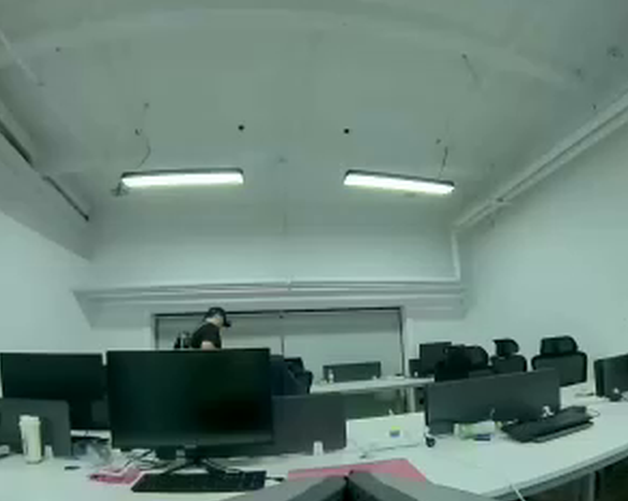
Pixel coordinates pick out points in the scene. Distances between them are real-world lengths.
Distance between pixel <441, 213> and pixel <465, 321> please
A rough figure will do.
6 ft.
the depth at pixel <611, 364>? A rough figure will do.
5 ft.
Pixel <465, 321> or pixel <592, 231>, which one's closer?
Pixel <592, 231>.
What's the distance to pixel <276, 63> from the camera position? A rough figure will do.
9 ft.
So how far away from us is pixel <100, 213> in this picture? A rough figure will do.
14 ft.
closest to cam between pixel <241, 351> and pixel <441, 213>?
Pixel <241, 351>.
In three-dimensional space, how far apart are pixel <100, 213> and pixel <241, 351>? A rough figure will do.
14 ft.
